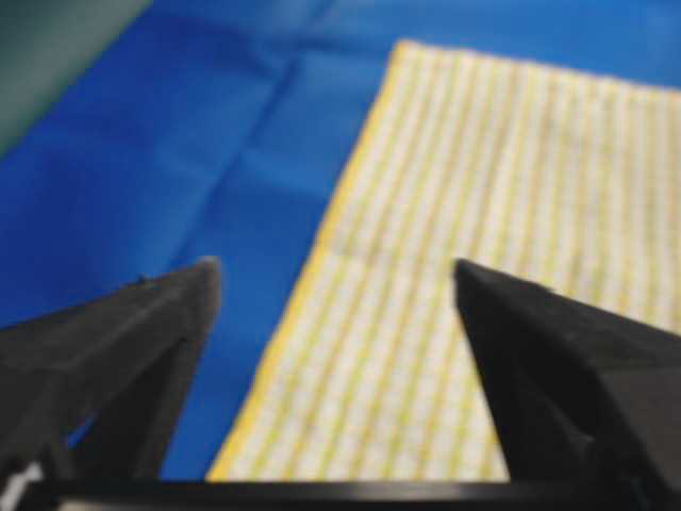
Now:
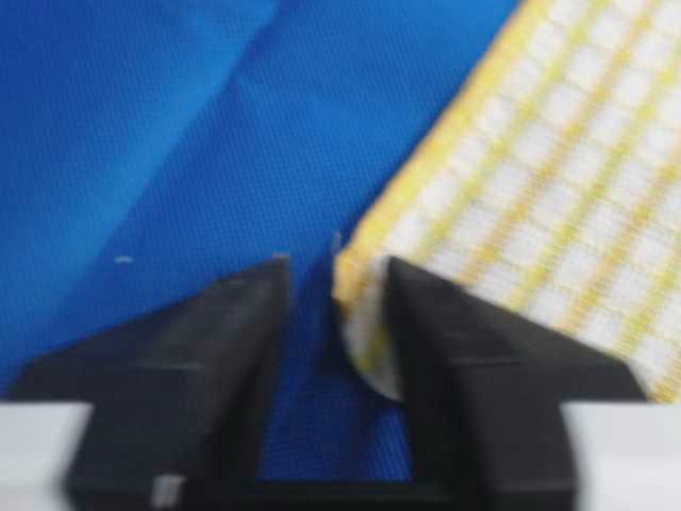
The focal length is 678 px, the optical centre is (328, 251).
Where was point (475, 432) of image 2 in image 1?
on the gripper
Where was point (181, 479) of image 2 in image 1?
on the gripper
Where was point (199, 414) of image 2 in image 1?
on the gripper
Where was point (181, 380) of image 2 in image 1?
on the gripper
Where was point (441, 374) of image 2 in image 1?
on the gripper
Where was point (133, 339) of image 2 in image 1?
on the gripper
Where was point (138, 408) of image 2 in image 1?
on the gripper
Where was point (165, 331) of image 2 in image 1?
on the gripper
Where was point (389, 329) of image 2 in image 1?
on the gripper
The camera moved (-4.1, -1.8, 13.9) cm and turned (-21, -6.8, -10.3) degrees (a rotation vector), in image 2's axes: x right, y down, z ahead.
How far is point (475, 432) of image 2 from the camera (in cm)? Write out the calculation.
Same point in image 1: it moves with the camera, so can't triangulate
Depth ≈ 8.8 cm
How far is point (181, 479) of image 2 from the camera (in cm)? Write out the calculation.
Same point in image 1: it moves with the camera, so can't triangulate
Depth ≈ 8.8 cm
